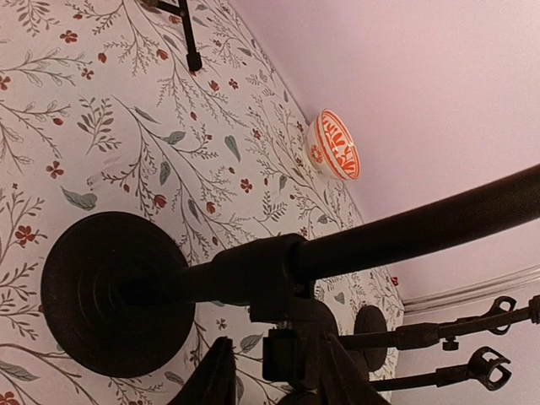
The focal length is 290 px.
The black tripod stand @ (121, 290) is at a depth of 15.6 cm.
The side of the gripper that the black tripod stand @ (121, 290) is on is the left.
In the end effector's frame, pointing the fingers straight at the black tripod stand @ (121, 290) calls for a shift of 9.4 cm to the left and 3.0 cm down.
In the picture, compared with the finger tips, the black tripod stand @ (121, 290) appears higher.
